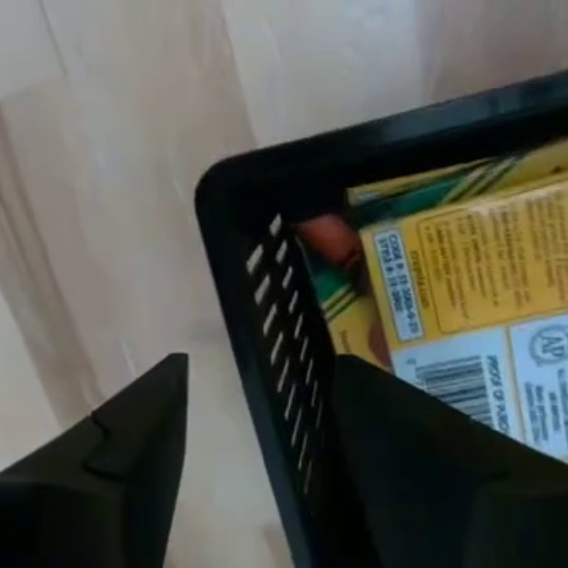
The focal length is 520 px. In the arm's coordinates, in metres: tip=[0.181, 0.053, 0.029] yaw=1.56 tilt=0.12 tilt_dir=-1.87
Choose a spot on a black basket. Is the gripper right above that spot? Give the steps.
Black basket: pixel (281, 183)
Where the gripper would land: (262, 373)
Error right in the picture ≈ 0.003 m
Error up in the picture ≈ 0.040 m
Picture right, in the arm's axes = (cos(yaw), sin(yaw)) = (cos(1.56), sin(1.56)) = (0.011, 1.000)
Picture up, in the arm's axes = (-sin(yaw), cos(yaw)) = (-1.000, 0.011)
Move = error right · picture right + error up · picture up = 0.003 · (0.011, 1.000) + 0.040 · (-1.000, 0.011) = (-0.040, 0.003) m
New position = tip + move = (0.181, 0.053) + (-0.040, 0.003) = (0.141, 0.056) m
Distance to move = √((-0.040)² + 0.003²) = 0.040 m
Lined up (within 0.02 m)? 0.040 ≥ 0.02, so no
